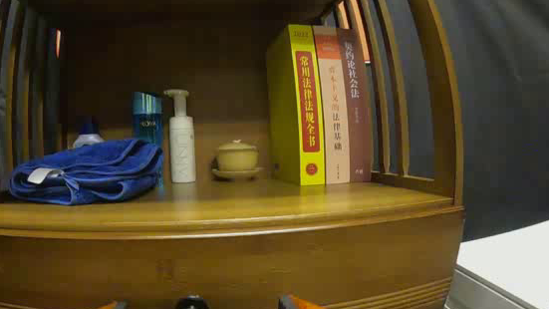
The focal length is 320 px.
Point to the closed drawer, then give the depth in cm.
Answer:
(203, 273), 25.1 cm

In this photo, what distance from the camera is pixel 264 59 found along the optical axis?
2.247 ft

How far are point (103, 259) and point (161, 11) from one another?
581mm

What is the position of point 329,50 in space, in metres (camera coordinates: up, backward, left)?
(0.199, -0.514, -0.100)

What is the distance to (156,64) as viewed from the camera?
634 mm

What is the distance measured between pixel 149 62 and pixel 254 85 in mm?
234

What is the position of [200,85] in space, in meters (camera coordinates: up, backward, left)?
(0.169, -0.652, 0.150)

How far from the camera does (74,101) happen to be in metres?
0.594

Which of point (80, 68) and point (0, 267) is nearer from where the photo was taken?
point (0, 267)

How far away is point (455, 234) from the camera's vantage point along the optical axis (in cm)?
30.0

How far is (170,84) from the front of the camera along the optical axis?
639 millimetres

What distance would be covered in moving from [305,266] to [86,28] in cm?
70.1

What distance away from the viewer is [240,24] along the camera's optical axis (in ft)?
2.218

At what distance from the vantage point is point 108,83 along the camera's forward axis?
2.002 ft

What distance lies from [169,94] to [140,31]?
0.207m

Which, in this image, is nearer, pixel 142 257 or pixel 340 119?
pixel 142 257

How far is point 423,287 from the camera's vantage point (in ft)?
0.961
